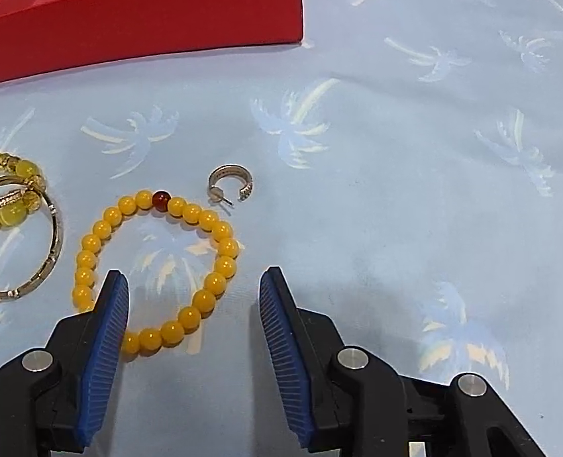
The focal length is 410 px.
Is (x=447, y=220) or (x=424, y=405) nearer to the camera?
(x=424, y=405)

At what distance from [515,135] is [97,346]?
0.191 meters

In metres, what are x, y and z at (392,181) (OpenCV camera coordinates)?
(0.045, -0.018, 0.161)

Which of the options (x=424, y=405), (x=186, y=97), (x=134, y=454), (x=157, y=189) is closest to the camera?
(x=424, y=405)

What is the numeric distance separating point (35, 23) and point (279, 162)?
0.544 feet

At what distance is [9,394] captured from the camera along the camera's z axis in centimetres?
6.1

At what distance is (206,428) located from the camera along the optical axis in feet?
0.373

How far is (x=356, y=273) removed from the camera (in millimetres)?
141

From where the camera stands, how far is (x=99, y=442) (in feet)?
0.361

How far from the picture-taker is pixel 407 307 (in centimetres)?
13.3

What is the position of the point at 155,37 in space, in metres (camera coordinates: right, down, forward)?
(-0.068, -0.107, 0.204)

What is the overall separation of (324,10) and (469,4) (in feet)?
0.373

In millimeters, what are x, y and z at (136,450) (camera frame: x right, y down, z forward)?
(-41, 71, 109)

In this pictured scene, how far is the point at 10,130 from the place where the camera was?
189 millimetres

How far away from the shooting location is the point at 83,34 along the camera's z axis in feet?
0.641

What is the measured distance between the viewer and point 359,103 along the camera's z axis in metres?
0.183

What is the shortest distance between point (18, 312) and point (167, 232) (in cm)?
6.9

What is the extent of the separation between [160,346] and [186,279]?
26mm

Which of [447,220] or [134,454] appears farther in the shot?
[447,220]

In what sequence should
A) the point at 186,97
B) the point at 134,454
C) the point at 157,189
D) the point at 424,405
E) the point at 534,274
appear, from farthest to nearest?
the point at 186,97 → the point at 157,189 → the point at 534,274 → the point at 134,454 → the point at 424,405

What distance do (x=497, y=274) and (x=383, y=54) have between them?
0.136 meters

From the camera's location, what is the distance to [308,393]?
3.09 inches
